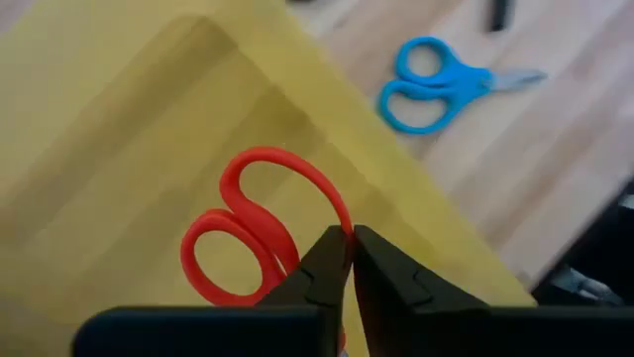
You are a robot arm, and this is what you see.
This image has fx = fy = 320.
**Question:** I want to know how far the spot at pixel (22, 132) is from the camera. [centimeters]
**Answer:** About 13.9 cm.

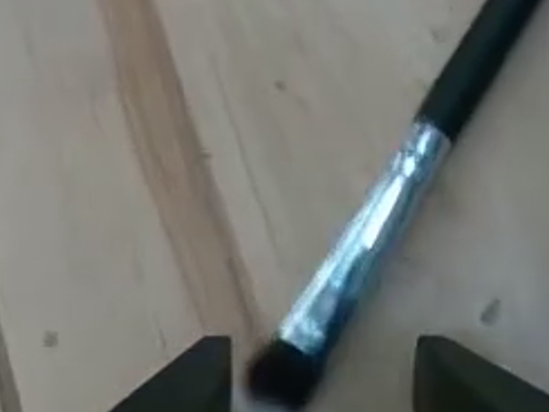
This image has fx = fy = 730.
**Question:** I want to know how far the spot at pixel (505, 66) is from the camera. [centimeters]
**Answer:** About 12.3 cm.

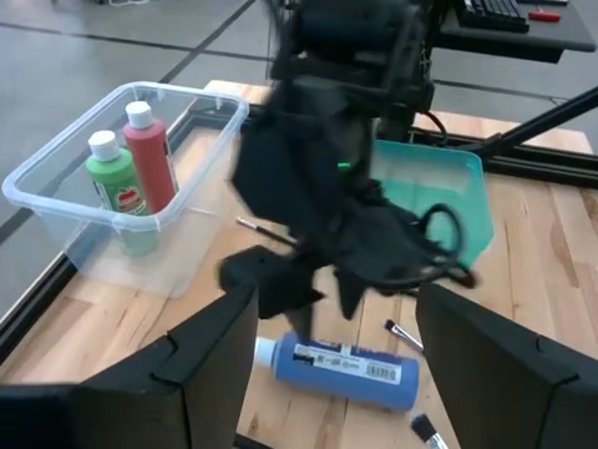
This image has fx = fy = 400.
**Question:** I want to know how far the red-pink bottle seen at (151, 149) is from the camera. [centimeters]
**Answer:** About 48.3 cm.

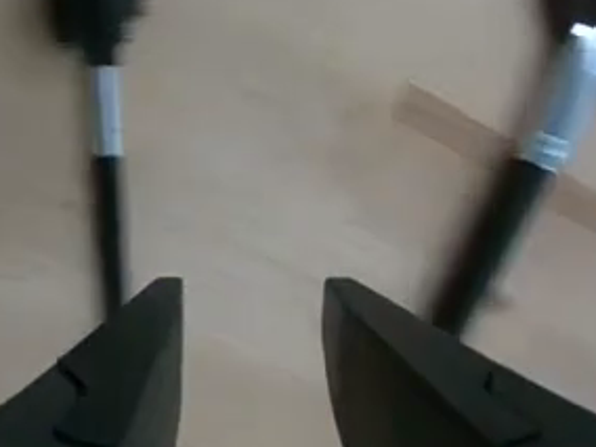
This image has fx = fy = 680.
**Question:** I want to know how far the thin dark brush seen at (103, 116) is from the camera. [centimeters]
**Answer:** About 15.2 cm.

